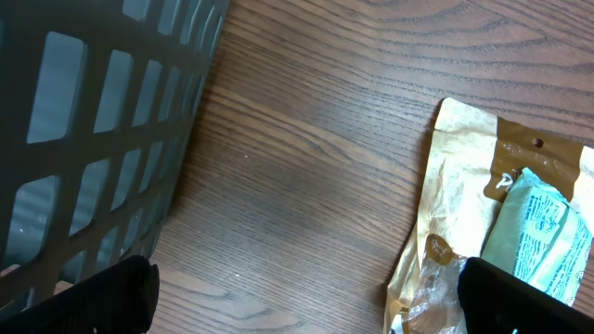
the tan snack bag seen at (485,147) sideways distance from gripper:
13.5 centimeters to the right.
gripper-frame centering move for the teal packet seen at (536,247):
15.5 centimeters to the right / 5.9 centimeters down.
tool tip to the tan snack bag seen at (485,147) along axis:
12.9 centimeters.
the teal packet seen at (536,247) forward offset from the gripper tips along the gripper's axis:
8.0 centimeters.
